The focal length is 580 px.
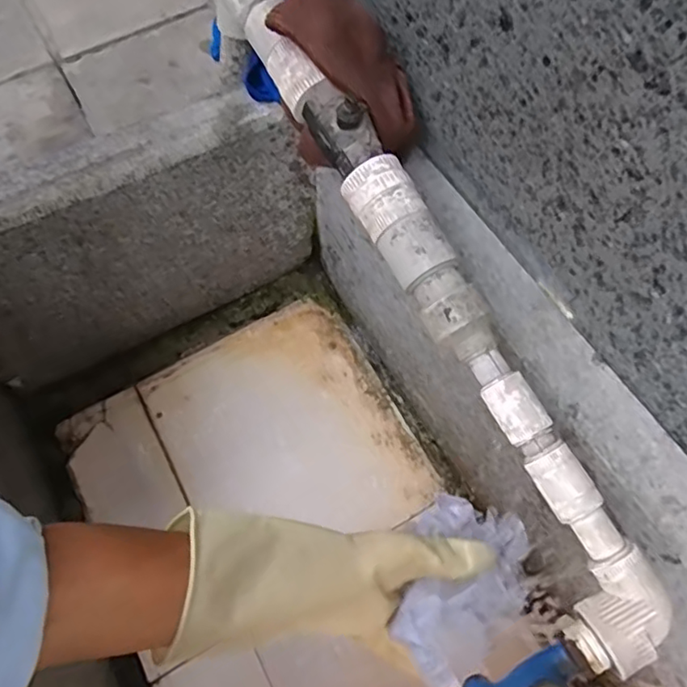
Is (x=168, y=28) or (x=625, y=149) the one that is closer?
(x=625, y=149)

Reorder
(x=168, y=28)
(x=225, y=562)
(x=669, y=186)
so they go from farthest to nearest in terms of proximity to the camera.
(x=168, y=28)
(x=225, y=562)
(x=669, y=186)

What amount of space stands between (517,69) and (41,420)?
25.02 inches

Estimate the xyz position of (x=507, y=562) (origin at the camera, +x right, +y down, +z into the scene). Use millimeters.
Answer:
(129, 171, 478)

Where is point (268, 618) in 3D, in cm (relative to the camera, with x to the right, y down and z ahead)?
(-5.0, 18.0, 39.5)

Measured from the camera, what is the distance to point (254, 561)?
0.388 metres

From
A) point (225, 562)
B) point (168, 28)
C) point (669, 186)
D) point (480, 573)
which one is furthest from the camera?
point (168, 28)

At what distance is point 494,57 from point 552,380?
219 millimetres

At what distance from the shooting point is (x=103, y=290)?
1.958ft

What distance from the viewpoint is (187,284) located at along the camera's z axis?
2.175ft

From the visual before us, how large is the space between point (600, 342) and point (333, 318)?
0.386 metres

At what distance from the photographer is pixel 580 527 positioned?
1.106ft

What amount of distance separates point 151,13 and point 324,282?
0.435m

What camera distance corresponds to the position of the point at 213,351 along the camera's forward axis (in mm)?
730

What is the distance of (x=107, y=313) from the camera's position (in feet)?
2.066

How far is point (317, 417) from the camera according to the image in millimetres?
706

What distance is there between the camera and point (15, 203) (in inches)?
18.16

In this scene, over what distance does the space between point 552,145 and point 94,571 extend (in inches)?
14.37

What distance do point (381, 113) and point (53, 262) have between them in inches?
12.95

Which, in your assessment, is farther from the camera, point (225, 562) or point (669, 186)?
point (225, 562)

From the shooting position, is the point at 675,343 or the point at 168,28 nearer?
the point at 675,343

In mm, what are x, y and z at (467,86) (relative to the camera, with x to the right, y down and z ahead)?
(88, -183, 409)

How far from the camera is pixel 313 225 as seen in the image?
69.8 centimetres
